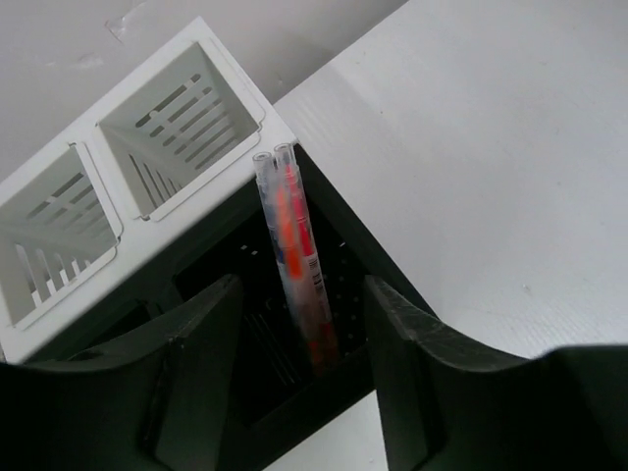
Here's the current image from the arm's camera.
Depth estimate for the surface at (101, 425), please. Use inches. Digits only. 2.3
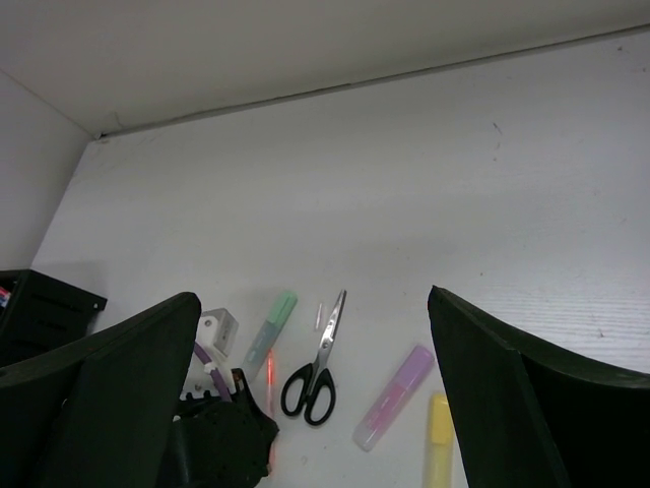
Depth estimate for the surface at (130, 425), please. Use inches. Digits only. 3.8
